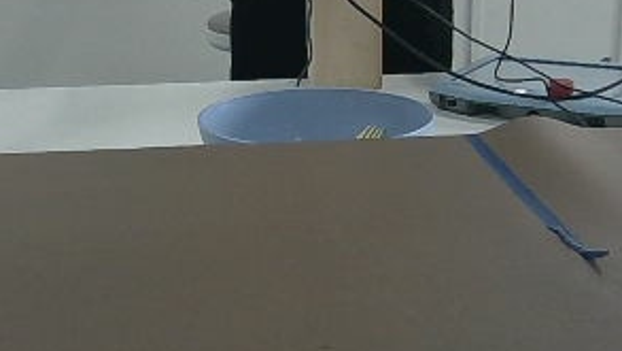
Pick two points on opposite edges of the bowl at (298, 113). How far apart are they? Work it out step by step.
Physical size: about 19.6 cm
Opposite edges: (198, 117), (429, 111)
Apparent size = sqrt((429 - 198)^2 + (117 - 111)^2) = 231 px
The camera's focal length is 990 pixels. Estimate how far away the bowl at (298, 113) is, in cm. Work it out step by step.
Distance from the camera = focal length * physical size / apparent size = 990 * 19.6 / 231 = 84.0 cm
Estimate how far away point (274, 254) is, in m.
0.523
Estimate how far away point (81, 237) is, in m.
0.551
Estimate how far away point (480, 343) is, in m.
0.425
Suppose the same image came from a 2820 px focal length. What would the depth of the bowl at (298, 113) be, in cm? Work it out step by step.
Distance from the camera = focal length * physical size / apparent size = 2820 * 19.6 / 231 = 239.3 cm
